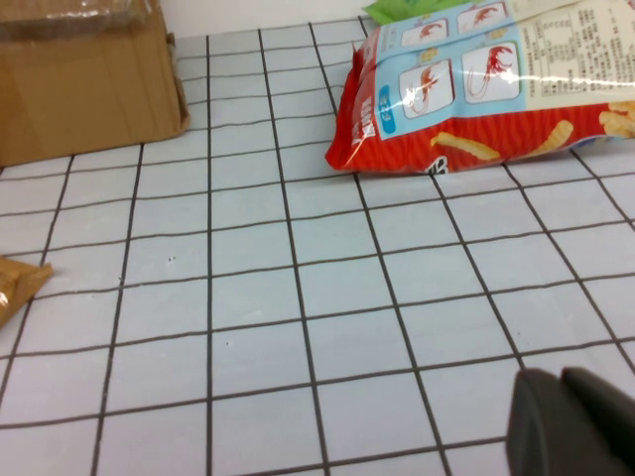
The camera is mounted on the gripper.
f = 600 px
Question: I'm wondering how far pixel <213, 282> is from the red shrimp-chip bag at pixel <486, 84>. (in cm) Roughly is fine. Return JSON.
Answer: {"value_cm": 21}

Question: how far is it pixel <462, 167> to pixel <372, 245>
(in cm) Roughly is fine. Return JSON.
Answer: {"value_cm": 10}

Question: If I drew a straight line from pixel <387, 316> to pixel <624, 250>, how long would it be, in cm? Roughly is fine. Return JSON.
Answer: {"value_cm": 15}

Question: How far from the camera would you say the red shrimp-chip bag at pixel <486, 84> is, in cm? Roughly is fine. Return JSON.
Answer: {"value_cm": 38}

